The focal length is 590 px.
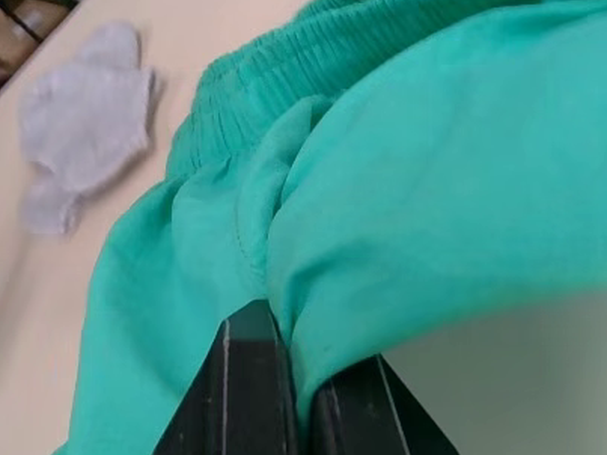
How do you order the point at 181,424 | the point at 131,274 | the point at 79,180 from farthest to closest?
1. the point at 79,180
2. the point at 131,274
3. the point at 181,424

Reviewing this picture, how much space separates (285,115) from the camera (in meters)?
0.148

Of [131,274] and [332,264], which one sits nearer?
[332,264]

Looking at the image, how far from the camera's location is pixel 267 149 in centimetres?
13.8

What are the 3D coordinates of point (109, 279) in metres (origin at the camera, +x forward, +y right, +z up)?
(0.151, -0.051, -0.014)

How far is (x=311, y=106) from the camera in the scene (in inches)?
5.72

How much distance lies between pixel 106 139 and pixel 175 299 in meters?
0.246

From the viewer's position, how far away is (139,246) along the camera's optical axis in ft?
0.512

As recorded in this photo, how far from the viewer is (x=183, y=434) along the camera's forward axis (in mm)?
62

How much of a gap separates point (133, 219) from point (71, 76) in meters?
0.311

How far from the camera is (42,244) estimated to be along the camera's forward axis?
0.342 metres

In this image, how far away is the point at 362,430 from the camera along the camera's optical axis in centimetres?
6.2

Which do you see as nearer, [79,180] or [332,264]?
[332,264]

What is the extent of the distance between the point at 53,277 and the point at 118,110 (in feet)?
0.378

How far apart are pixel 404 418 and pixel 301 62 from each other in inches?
4.37

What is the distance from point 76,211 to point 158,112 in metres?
0.077

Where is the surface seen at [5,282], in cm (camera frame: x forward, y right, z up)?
(34.6, -18.4, -3.4)

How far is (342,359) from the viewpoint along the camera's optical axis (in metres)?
0.070

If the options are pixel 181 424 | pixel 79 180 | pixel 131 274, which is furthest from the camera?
pixel 79 180

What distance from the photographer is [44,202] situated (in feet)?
1.204

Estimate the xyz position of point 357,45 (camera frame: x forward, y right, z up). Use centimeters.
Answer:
(15.0, 1.3, 4.5)
